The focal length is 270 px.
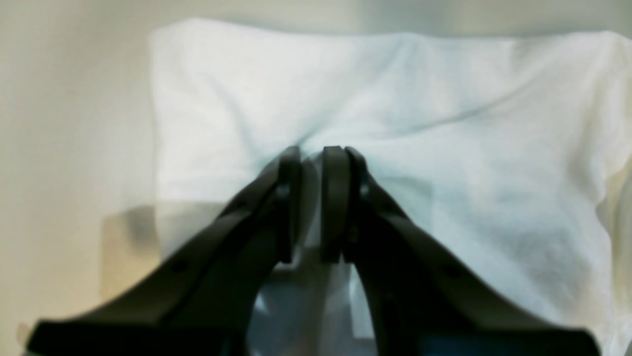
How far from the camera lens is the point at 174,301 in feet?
0.169

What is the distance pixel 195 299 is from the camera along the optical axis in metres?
0.054

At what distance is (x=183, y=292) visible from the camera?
5.4 centimetres

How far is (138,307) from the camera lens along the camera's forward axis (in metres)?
0.050

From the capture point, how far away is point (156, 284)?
0.056m

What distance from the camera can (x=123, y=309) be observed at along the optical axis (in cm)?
5.0
